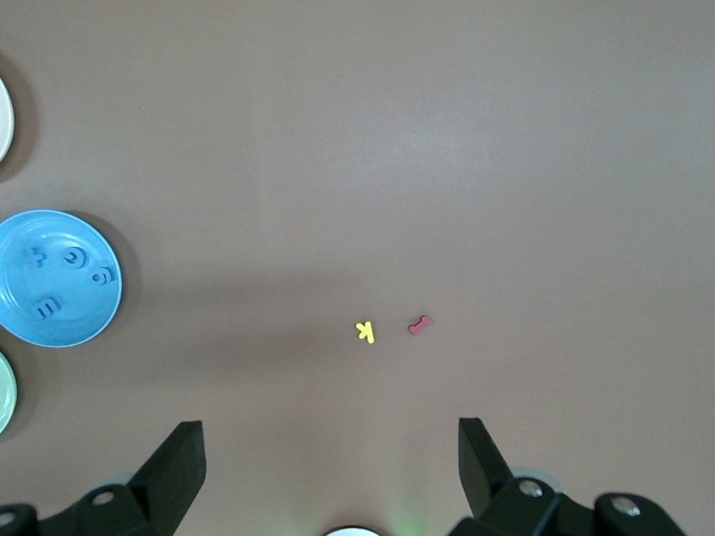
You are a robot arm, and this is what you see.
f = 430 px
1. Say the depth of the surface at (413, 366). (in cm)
That's 66.3 centimeters.
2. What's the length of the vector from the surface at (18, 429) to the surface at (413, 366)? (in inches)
Best guess: 24.6 inches.
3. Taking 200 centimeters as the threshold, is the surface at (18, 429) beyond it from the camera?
No.
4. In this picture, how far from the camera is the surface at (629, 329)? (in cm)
66.0 centimeters or so.
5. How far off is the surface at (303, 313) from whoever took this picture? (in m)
Somewhere near 0.648 meters.
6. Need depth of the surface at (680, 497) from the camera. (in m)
0.706 meters or so.
